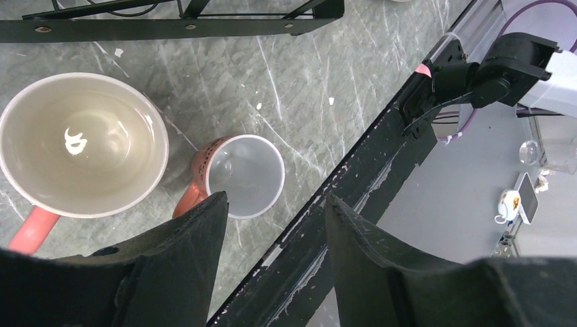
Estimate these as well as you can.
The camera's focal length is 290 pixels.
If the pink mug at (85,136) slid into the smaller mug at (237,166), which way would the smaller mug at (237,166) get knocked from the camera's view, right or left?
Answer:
right
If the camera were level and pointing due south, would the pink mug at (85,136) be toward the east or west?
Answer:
east
